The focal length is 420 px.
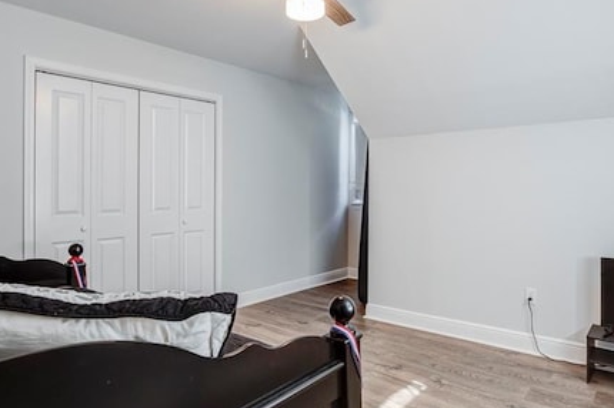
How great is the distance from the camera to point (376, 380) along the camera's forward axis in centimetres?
281

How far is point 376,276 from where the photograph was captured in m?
4.16

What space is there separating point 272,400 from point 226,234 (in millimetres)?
3332

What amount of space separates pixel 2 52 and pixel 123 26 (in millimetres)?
826

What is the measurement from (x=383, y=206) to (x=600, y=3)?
2.32 metres

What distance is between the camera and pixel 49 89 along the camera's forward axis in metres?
3.08

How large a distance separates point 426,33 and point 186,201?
2.52 metres

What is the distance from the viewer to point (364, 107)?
3835mm

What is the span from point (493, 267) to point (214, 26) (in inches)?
116

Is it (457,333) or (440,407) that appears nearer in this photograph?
(440,407)

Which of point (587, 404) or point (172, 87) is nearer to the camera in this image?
point (587, 404)

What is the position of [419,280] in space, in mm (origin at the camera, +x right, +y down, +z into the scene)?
(1022, 685, 3870)

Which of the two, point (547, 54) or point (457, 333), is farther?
point (457, 333)

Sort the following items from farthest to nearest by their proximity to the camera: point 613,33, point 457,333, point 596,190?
point 457,333 > point 596,190 > point 613,33

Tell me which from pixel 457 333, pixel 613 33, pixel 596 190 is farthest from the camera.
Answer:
pixel 457 333

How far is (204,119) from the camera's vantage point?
13.3 ft

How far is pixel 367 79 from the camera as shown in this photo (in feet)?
11.6

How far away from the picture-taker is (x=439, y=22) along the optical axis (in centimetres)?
279

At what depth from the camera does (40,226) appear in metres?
3.08

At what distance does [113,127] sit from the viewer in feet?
11.2

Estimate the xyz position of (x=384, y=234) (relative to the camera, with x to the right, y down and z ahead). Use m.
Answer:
(0.76, 0.29, 4.10)

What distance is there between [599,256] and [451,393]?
149 cm

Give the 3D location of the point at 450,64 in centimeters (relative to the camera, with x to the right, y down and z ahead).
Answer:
(107, -105, 308)
